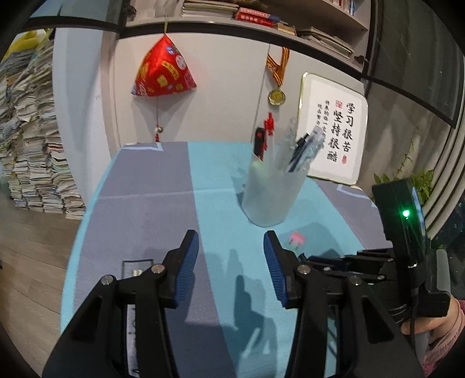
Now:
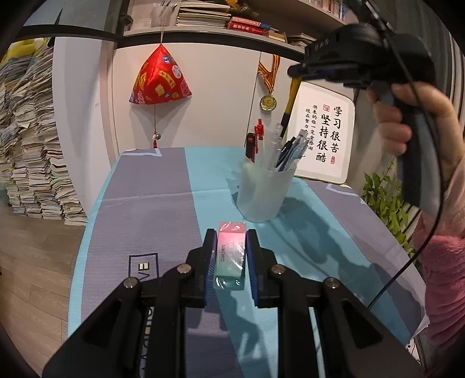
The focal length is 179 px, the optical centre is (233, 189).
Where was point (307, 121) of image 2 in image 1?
[318, 117]
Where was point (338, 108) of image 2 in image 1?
[350, 105]
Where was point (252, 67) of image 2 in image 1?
[261, 60]
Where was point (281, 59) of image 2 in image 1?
[290, 52]
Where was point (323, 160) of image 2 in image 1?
[334, 159]
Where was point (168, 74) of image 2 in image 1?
[171, 65]
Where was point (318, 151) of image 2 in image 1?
[329, 150]
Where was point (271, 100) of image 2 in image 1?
[280, 95]
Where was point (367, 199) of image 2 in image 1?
[375, 201]
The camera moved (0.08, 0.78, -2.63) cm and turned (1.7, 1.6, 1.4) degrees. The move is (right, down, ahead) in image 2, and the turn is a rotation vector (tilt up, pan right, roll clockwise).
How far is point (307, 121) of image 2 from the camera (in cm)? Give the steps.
Same point in image 1: (318, 117)
Lens distortion: too large to triangulate
Depth ≈ 37.5 cm
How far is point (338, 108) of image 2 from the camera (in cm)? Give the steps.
Same point in image 1: (350, 105)
Lens distortion: too large to triangulate
Depth ≈ 36.6 cm
